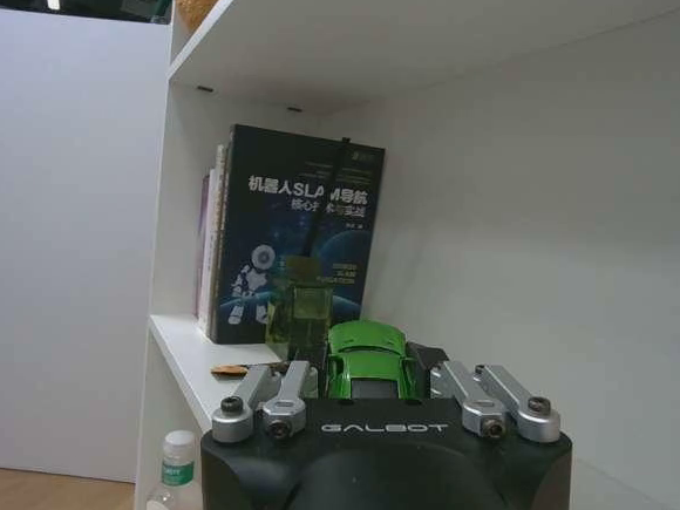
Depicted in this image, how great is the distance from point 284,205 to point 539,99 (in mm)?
319

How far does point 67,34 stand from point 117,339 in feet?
2.174

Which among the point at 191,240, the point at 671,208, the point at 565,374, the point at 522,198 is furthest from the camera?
the point at 191,240

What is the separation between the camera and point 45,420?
1.040 metres

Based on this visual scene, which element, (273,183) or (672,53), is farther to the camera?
(273,183)

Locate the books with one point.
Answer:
[293,251]

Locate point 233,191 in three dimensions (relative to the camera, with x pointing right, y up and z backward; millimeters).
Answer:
(-128, 77, -557)

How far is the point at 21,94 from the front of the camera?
0.961m

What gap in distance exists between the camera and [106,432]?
105.7 cm

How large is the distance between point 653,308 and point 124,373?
3.458 feet

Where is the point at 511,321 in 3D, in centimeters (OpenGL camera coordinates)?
(15.0, -5.9, -40.0)

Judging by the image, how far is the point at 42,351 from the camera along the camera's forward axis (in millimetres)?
1024

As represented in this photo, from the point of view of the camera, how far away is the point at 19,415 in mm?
1031

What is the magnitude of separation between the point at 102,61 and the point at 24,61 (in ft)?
0.510

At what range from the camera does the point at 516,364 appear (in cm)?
39.1

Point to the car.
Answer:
(368, 360)

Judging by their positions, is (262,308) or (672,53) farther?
(262,308)

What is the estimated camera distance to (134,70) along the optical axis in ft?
3.235

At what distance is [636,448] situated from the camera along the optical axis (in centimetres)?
29.5
